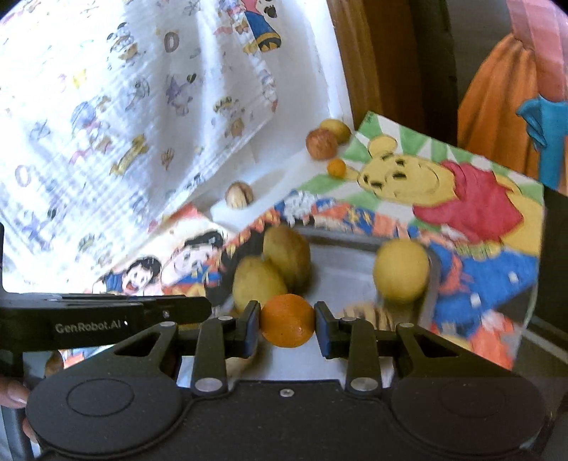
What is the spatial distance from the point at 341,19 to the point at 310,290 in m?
0.484

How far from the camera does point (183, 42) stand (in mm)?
296

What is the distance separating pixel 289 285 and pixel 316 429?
0.236m

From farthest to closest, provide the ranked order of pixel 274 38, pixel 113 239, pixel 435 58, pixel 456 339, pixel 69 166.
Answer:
1. pixel 435 58
2. pixel 274 38
3. pixel 113 239
4. pixel 69 166
5. pixel 456 339

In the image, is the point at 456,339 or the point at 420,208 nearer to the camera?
the point at 456,339

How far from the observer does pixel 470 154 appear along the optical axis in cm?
38.0

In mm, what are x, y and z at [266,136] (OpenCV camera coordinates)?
(-40, -211, 487)

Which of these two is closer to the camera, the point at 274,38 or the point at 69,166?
the point at 69,166

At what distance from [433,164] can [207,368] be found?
0.462 meters

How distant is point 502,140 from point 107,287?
0.887m

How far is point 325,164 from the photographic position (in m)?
0.485

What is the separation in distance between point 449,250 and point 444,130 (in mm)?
498

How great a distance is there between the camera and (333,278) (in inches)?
11.36

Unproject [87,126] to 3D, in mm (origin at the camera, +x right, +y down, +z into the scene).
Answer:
(-270, -160, 256)

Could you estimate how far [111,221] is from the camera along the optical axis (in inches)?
13.22

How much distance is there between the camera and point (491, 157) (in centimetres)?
49.8

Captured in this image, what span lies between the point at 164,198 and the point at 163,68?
207mm

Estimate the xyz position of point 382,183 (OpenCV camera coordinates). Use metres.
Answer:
(0.152, -0.099, 0.398)

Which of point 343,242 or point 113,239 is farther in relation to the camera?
point 113,239

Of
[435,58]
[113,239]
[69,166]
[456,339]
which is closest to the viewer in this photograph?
[456,339]

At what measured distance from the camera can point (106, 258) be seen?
0.355 meters

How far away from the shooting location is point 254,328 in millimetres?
114

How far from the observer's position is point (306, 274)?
0.285 meters
